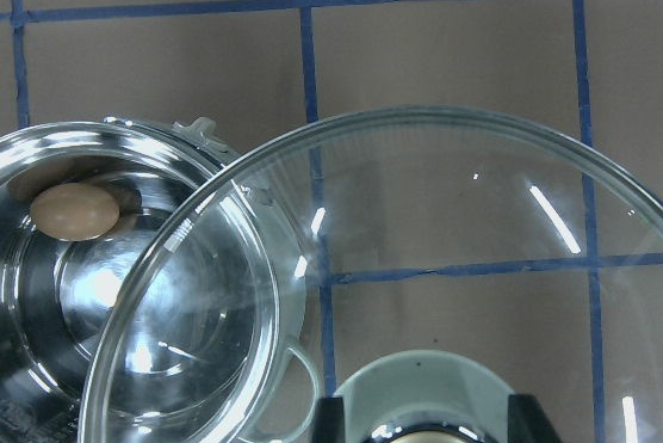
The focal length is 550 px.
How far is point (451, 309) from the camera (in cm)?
47.8
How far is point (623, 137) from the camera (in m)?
0.479
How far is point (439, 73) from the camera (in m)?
0.472
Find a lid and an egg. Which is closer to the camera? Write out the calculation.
Lid: pixel (470, 233), depth ≈ 47.4 cm
Egg: pixel (69, 211), depth ≈ 38.7 cm
Compare the depths: 38.7 < 47.4
Closer to the camera: egg
